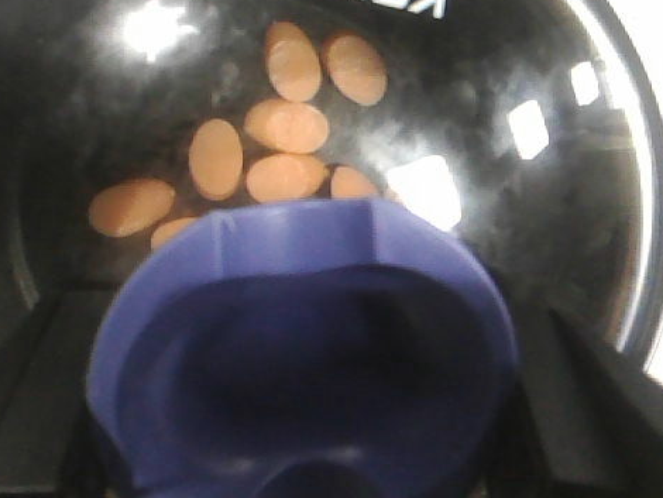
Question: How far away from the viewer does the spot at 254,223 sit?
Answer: 78 mm.

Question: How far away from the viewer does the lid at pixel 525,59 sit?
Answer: 164 mm.

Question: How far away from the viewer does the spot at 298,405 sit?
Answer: 92 mm.

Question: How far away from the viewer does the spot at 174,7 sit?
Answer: 190 mm.

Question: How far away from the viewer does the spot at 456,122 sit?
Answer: 207 mm.

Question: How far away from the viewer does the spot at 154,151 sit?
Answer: 218 mm.

